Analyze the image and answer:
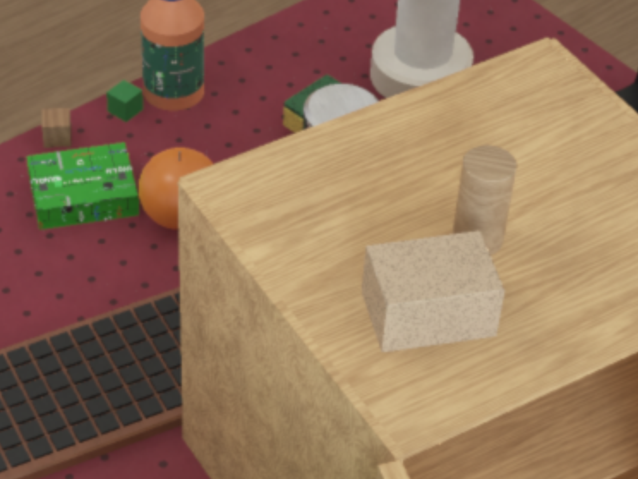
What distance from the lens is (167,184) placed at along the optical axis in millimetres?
1455

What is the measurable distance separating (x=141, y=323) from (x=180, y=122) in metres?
0.27

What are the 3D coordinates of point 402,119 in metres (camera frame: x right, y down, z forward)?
(0.058, -0.084, 1.193)

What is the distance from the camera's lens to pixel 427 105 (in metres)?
1.20

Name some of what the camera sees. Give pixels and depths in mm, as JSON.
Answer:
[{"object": "bottle", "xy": [172, 45], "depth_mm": 1558}, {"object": "box", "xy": [83, 186], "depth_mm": 1498}]

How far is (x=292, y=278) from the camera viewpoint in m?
1.08

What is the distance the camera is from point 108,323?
1.40 m

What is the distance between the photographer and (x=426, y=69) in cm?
161.7

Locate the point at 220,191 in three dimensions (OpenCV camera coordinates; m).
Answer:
(-0.066, -0.032, 1.133)

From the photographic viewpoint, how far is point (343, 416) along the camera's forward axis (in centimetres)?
102.8

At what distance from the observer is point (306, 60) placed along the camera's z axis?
1674 mm

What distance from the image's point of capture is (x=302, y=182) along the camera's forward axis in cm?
114.3
